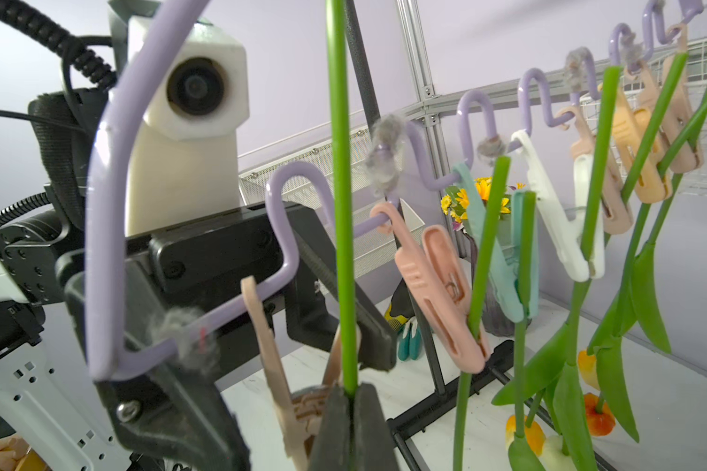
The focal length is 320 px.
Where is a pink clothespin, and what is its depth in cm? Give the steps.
Pixel: (431, 271)
Endpoints: (413, 295), (462, 270)
Span in the image = √((462 - 413)² + (295 - 270)²) = 55 px
Physical span ≈ 2.3 cm
Distance = focal length × physical span / span in the image = 320 × 2.3 / 55 = 13.4 cm
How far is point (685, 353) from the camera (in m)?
0.458
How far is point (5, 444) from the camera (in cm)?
60.4
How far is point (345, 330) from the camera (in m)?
0.084
